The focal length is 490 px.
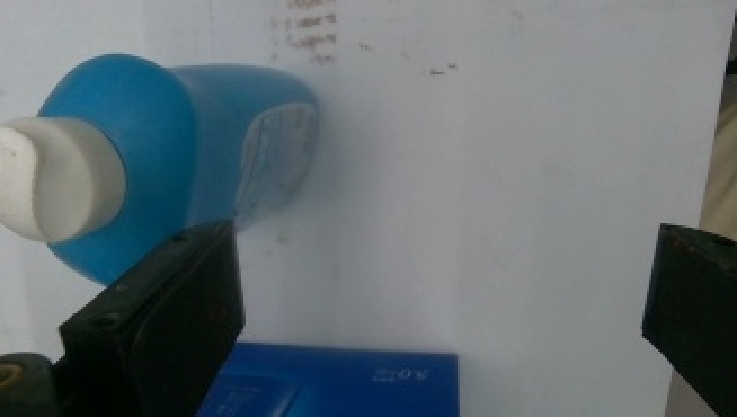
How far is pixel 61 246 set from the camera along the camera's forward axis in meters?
0.151

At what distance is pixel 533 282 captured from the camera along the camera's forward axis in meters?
0.308

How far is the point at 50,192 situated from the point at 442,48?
22.6 cm

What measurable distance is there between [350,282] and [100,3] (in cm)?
23.6

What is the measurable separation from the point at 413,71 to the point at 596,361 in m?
0.222

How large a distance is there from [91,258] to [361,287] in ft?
0.630

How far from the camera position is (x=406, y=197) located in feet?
1.010

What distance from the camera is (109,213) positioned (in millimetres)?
138

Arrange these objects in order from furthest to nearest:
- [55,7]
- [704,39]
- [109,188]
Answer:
[55,7]
[704,39]
[109,188]

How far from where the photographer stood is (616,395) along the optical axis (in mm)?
315

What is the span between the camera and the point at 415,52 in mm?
292

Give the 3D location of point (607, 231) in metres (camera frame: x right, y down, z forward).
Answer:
(0.149, 0.014, 0.296)

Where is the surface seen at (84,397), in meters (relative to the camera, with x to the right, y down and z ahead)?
(-0.037, 0.025, 0.065)

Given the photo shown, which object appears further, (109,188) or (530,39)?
(530,39)

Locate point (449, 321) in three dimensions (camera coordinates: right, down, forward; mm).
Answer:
(54, 74, 320)

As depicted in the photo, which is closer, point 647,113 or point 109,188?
point 109,188

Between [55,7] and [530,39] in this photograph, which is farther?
[55,7]

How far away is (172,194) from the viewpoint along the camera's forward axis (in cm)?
15.6

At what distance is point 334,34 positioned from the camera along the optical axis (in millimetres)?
297

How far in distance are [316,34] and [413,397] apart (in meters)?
0.222

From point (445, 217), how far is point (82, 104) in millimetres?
212

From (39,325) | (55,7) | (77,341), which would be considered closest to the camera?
(77,341)

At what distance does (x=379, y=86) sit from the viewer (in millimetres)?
298
